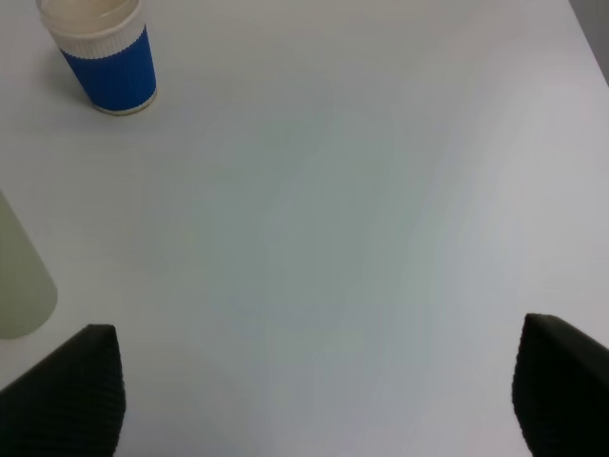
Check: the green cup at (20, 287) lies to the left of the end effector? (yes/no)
Yes
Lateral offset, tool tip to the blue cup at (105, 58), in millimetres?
Roughly 150 millimetres left for the blue cup at (105, 58).
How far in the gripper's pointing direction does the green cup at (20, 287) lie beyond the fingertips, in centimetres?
21.0 centimetres ahead.
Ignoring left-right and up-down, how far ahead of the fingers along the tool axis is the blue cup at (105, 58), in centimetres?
Around 34.7 centimetres to go.
